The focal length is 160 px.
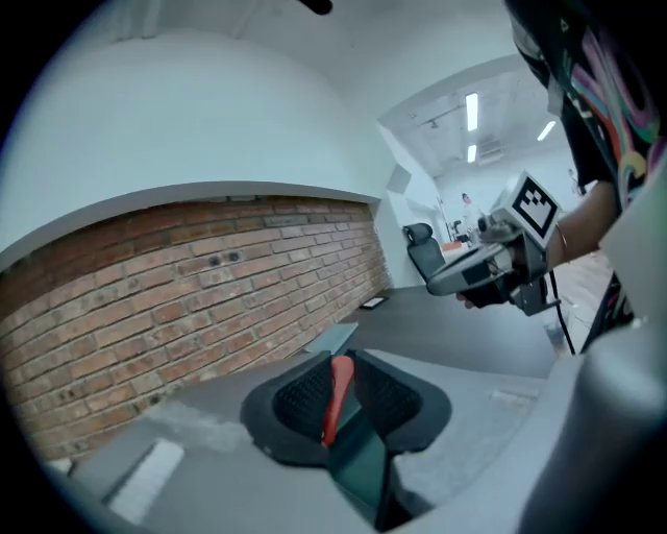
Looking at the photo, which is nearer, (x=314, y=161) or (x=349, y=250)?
(x=314, y=161)

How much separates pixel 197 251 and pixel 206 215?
0.459 ft

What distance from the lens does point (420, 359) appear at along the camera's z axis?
1.182 ft

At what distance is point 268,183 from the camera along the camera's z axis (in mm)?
510

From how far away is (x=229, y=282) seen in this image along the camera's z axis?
0.487m

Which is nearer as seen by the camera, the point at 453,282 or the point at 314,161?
the point at 453,282

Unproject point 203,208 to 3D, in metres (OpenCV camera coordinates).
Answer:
(-0.482, -0.226, 0.449)

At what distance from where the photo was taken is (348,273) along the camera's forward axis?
2.986 ft

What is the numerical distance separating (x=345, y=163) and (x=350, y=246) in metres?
0.530

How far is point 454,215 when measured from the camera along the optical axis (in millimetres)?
3472

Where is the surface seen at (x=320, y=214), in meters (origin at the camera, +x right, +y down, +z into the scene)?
(-0.089, -0.310, 0.840)

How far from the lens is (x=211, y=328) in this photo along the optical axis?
41.6 centimetres

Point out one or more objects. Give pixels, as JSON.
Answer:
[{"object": "utility knife", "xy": [335, 395]}]

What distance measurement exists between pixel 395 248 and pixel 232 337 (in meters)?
1.145

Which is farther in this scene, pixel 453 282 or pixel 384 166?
pixel 384 166

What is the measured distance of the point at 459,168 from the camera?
3031 millimetres

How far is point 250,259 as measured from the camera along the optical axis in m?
0.552

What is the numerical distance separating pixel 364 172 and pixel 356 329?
102.1 cm
